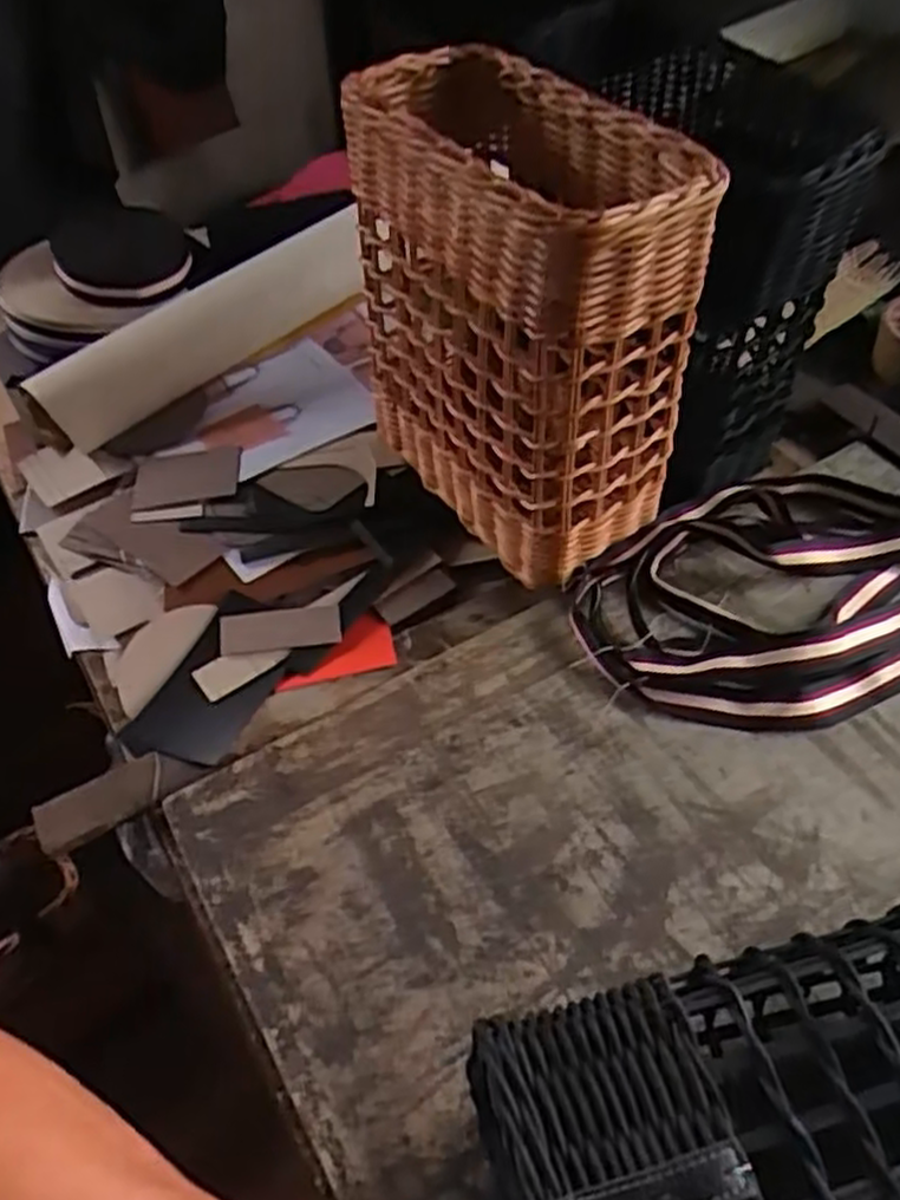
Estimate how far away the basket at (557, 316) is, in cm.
66.3
